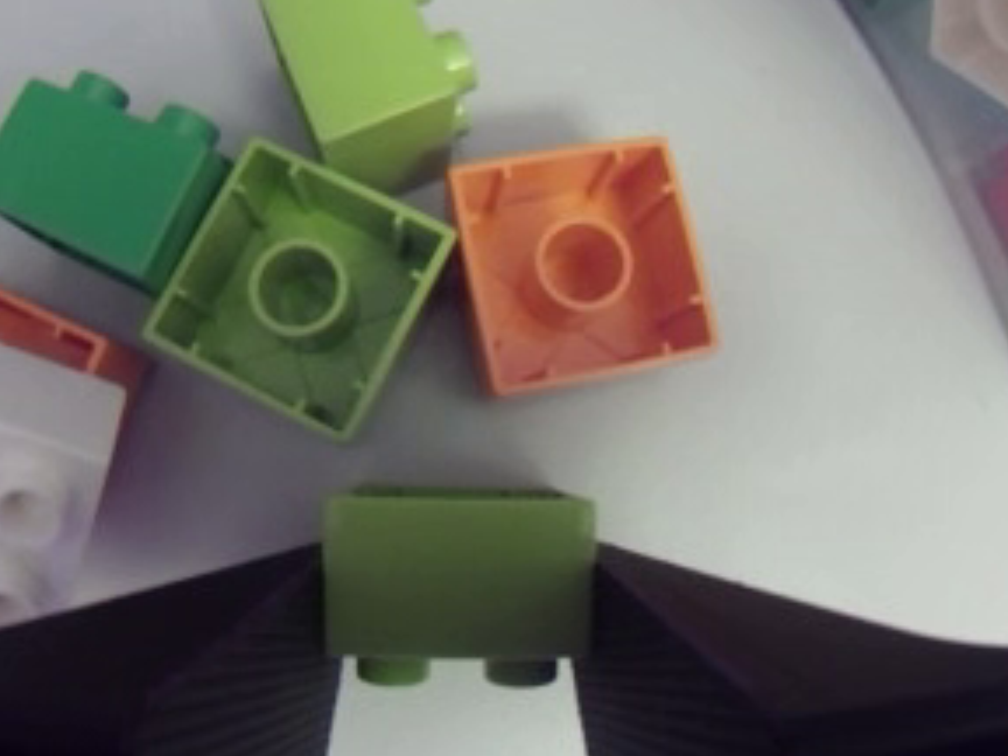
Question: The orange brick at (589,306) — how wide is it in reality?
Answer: Roughly 1.2 inches.

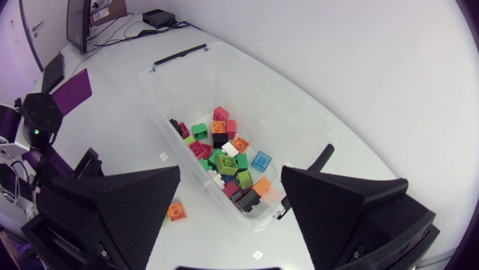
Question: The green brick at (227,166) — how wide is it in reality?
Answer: Roughly 1.4 inches.

